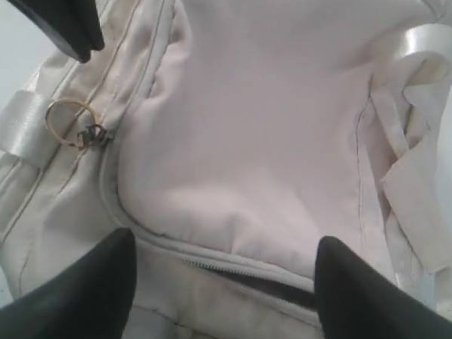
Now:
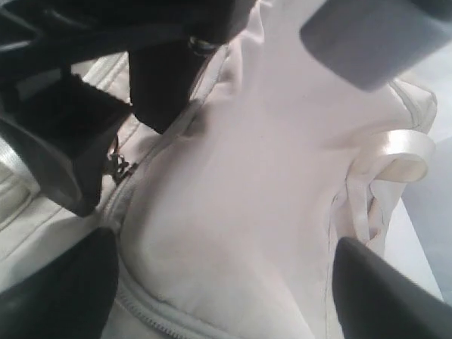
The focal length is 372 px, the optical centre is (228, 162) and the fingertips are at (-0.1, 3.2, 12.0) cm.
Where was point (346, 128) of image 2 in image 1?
[357, 42]
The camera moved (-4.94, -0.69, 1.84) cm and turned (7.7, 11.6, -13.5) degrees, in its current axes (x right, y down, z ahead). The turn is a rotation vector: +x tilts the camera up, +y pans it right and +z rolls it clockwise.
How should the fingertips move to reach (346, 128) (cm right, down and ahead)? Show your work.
Same point in image 1: (357, 42)
Lens distortion: small
Without the rotation = (357, 42) rotated by (-7.7, -11.6, 13.5) degrees = (292, 122)
Parallax in x = 292 − 346 = -54 px
Pixels from centre = 292 − 228 = 64 px
Depth = (focal length × move right − pixels from centre × move ahead) / parallax = (372 × (-4.94) − 64 × 1.84) / (-54) = (-1837.68 − 117.76) / (-54) = -1955.44 / (-54) = 36.2 cm
Right of the camera = (x − centre x) × depth / focal length = (346 − 228) × 36.2 / 372 = 11.5 cm
Down from the camera = (y − centre y) × depth / focal length = (128 − 162) × 36.2 / 372 = -3.3 cm
From the fingertips = (right, down, depth) − fingertips = (11.5, -3.3, 36.2) − (-0.1, 3.2, 12.0) = (11.6, -6.5, 24.2) cm
Between the fingers? no
